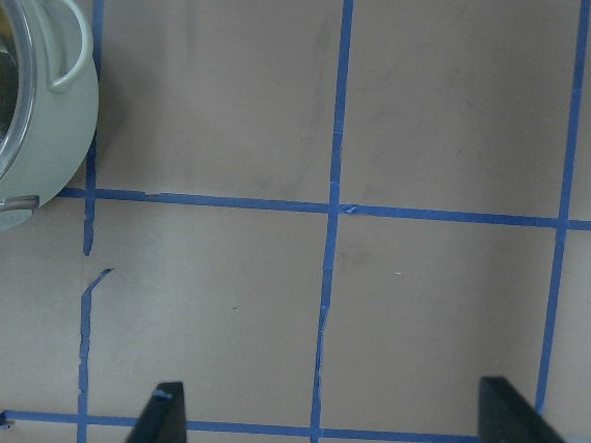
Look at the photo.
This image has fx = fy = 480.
What's the distance between the spot at pixel (309, 97) and the brown worktop near (456, 122) in inches? Leave out the unit. Answer: 5.9
What is the depth value of the brown worktop near (456, 122) in inches? Leave out the unit. Answer: 19.1
Tell me if the pot near (32, 139) is farther away than the spot at pixel (213, 109). Reply YES or NO. Answer: NO
Estimate the camera's range to the spot at pixel (95, 144). Report lengths in inches. Leave out the unit. Answer: 18.8
Camera distance of the spot at pixel (406, 206) in inches? Leave out the unit. Answer: 19.4
